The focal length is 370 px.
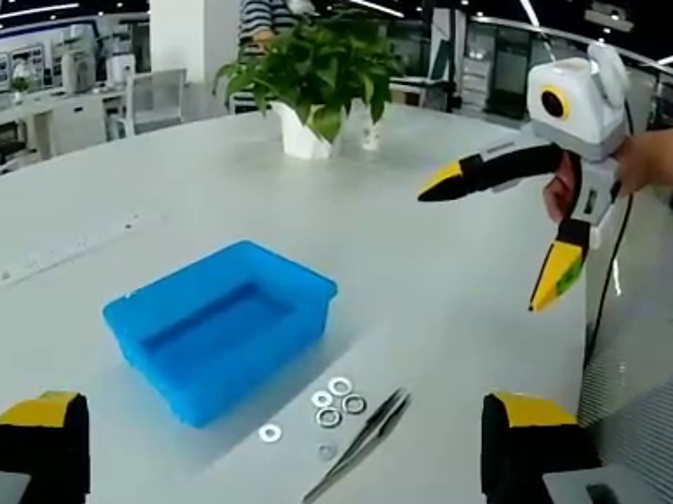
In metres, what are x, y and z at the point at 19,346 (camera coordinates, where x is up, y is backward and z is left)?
(-0.099, -0.248, 0.300)

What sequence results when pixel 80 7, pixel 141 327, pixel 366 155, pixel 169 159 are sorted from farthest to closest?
pixel 80 7 → pixel 366 155 → pixel 169 159 → pixel 141 327

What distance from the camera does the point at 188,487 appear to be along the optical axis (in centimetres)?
18.8

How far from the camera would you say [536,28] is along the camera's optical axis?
4.579m

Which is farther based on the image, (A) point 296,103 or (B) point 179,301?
(A) point 296,103

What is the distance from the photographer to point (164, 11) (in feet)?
8.936

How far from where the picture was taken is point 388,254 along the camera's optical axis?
47.0 centimetres

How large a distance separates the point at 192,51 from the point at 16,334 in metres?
3.260

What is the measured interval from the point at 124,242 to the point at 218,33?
3050mm

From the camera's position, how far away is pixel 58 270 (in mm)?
361

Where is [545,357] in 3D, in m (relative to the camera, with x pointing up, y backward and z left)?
(-0.107, -0.318, -0.214)

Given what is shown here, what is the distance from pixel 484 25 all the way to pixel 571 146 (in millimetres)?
6578

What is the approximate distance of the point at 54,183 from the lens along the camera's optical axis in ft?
2.007

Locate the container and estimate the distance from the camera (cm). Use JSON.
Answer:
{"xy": [221, 327], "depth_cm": 32.3}

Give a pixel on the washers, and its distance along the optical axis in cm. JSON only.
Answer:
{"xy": [329, 412], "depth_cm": 26.0}

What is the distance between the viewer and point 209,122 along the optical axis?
1.157m

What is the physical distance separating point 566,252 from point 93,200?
678 millimetres

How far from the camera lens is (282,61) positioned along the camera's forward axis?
26.31 inches

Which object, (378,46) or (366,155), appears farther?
(366,155)
